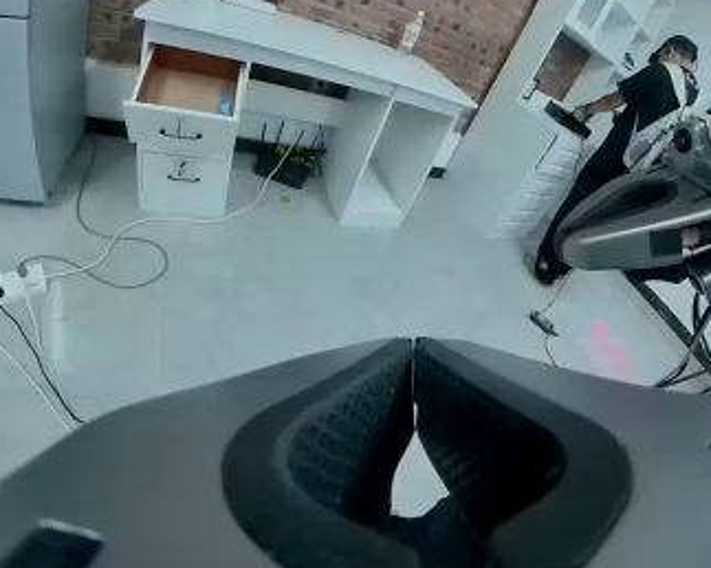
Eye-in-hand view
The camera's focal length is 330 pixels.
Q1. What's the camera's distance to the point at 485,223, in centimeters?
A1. 203.9 cm

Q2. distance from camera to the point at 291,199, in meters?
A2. 1.677 m

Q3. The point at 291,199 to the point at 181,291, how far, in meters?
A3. 0.734 m

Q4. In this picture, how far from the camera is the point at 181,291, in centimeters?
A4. 119.3 cm

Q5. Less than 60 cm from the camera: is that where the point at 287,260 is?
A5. no

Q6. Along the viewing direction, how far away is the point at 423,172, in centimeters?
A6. 155.2 cm

